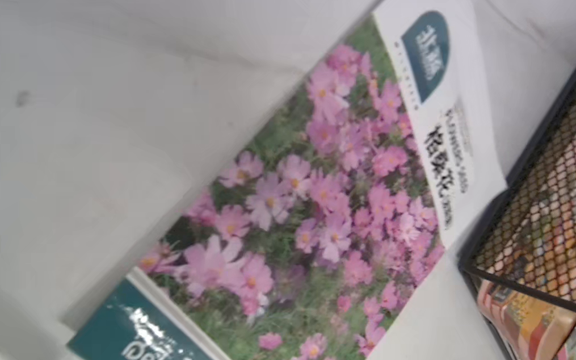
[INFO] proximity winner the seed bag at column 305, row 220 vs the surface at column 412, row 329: seed bag at column 305, row 220
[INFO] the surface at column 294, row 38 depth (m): 0.117
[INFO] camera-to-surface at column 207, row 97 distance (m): 0.101
